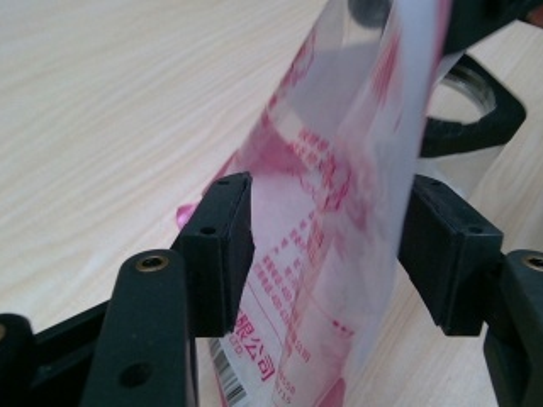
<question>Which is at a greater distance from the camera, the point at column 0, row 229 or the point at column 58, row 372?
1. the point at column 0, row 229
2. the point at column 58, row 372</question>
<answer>1</answer>
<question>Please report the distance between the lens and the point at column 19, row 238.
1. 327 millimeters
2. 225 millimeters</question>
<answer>2</answer>
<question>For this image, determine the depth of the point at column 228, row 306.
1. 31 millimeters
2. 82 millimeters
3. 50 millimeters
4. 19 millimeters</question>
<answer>2</answer>
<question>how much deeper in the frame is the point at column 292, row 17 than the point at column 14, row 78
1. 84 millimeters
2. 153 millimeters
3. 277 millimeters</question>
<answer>1</answer>
